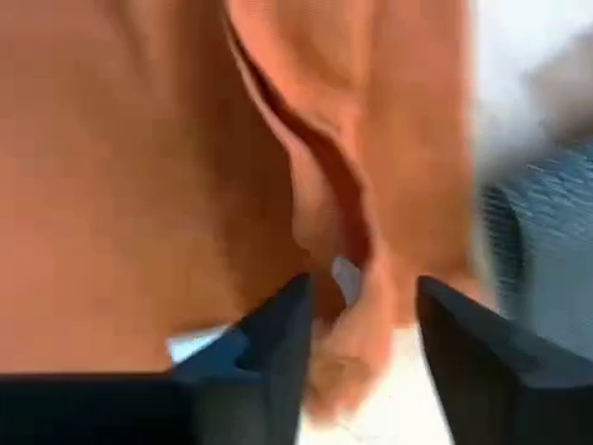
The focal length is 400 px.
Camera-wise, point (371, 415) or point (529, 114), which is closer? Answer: Of point (371, 415) and point (529, 114), the shallower in depth is point (529, 114).
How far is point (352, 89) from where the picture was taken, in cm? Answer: From the viewpoint of this photo, point (352, 89) is 14.6 cm away.
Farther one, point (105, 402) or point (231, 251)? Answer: In this photo, of point (105, 402) and point (231, 251), the more distant one is point (231, 251).
